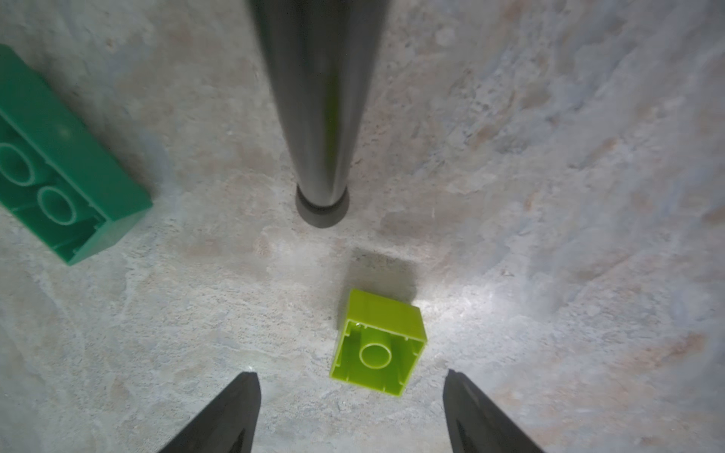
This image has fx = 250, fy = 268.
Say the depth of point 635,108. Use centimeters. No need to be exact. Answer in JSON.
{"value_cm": 8}

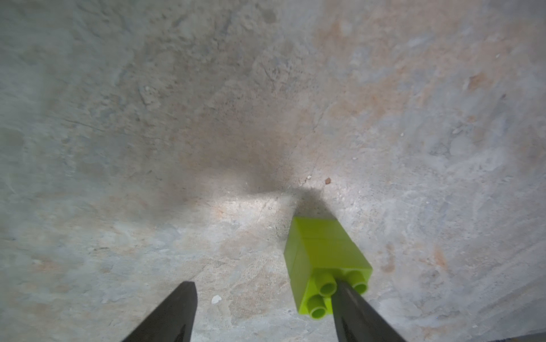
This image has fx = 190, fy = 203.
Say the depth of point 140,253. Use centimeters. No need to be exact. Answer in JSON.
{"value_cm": 12}

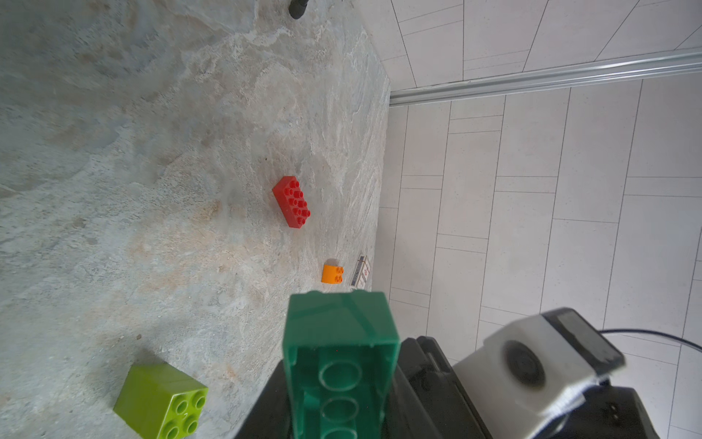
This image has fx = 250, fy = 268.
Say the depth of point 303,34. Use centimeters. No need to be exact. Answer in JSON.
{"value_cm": 33}

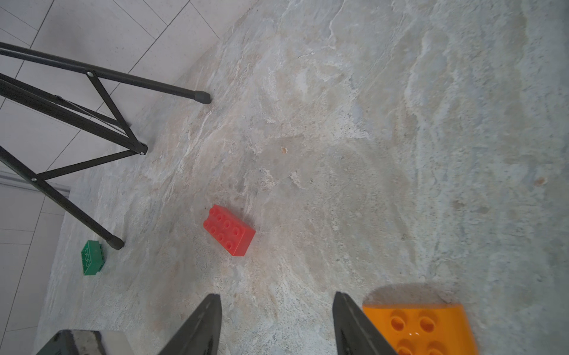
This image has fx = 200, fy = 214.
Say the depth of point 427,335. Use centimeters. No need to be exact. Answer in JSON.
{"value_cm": 13}

